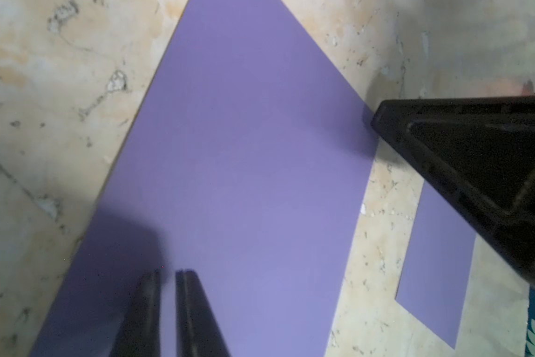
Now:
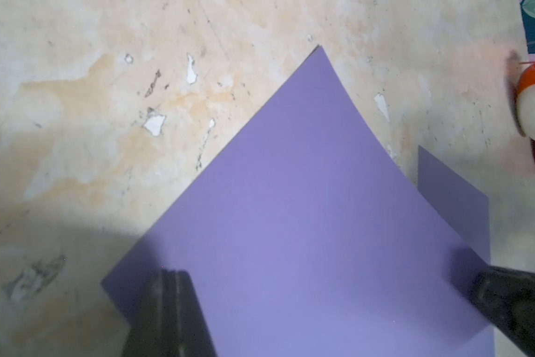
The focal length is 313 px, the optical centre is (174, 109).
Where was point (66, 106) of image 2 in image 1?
out of view
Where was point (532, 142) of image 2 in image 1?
hidden
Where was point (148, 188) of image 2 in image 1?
out of view
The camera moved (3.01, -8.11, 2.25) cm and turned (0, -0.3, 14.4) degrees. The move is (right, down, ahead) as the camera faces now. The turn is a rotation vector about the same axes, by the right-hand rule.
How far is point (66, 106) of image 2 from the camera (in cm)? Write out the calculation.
In image 1: out of view, so can't triangulate
Estimated depth ≈ 8.9 cm
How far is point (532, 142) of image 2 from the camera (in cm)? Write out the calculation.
In image 1: hidden, so can't triangulate
Estimated depth ≈ 35.1 cm
